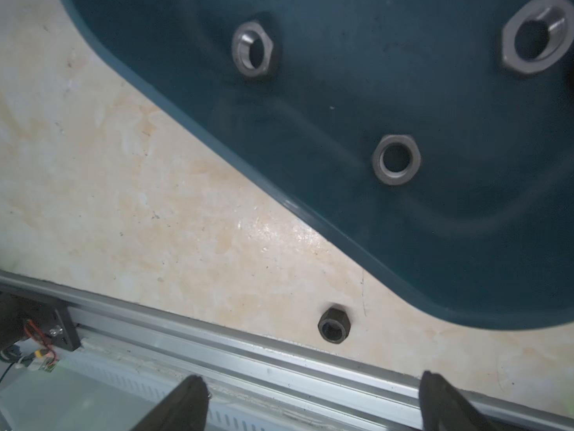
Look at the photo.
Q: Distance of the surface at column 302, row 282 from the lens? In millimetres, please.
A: 199 millimetres
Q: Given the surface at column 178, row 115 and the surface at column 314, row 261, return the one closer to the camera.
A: the surface at column 178, row 115
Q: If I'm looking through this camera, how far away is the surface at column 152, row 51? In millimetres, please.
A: 134 millimetres
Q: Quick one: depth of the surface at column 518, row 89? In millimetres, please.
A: 112 millimetres
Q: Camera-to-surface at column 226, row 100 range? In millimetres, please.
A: 141 millimetres
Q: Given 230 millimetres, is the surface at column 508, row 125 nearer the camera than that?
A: yep
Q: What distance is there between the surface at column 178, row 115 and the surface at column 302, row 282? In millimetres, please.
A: 133 millimetres
